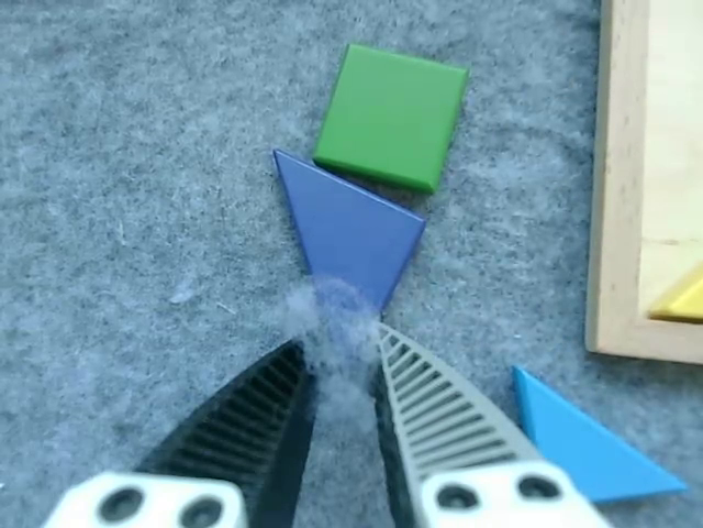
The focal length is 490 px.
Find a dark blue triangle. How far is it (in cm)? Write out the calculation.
Location: (353, 233)
Edges: (309, 270), (352, 184)
Span in pixels = √((352 - 309)² + (270 - 184)²) = 96 px
Physical span ≈ 2.5 cm
Depth = focal length · physical span / span in pixels = 490 · 2.5 / 96 = 12.8 cm
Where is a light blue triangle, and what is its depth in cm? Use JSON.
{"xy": [582, 443], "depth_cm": 11.7}
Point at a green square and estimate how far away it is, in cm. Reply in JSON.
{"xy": [390, 113], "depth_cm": 13.3}
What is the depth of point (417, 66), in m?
0.134
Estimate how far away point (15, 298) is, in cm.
14.6
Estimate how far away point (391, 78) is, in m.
0.134
